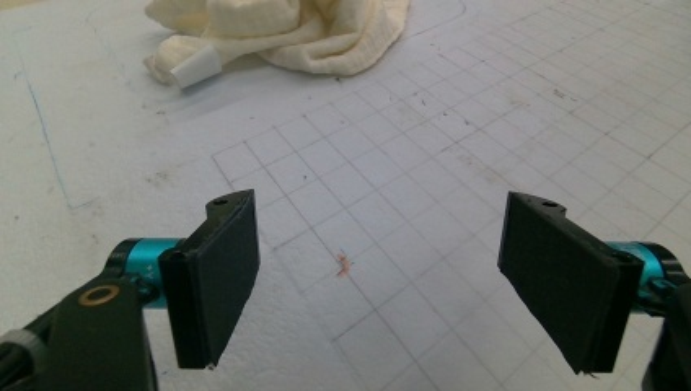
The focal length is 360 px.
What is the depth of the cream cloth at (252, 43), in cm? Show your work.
Real span ≈ 15.5 cm
Edges: (162, 43), (391, 43)
Apparent span = 391 − 162 = 229 px
Distance = focal length × real span / apparent span = 360 × 15.5 / 229 = 24.4 cm
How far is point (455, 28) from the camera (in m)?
0.288
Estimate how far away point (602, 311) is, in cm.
6.5
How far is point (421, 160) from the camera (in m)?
0.195
